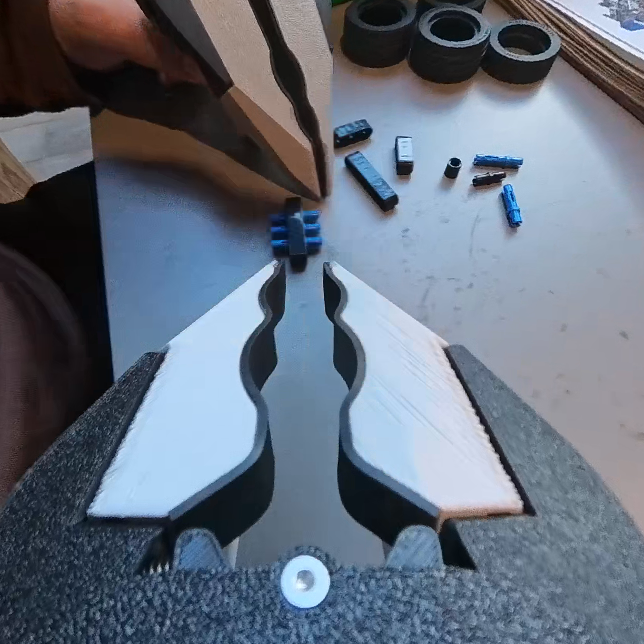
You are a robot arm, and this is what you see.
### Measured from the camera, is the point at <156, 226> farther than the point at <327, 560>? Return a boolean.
true

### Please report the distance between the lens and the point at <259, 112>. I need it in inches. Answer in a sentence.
It's roughly 7.1 in from the lens.

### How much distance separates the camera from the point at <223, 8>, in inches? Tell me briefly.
Somewhere near 6.6 in.

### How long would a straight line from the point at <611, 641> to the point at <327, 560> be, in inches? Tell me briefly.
Best guess: 4.3 in.

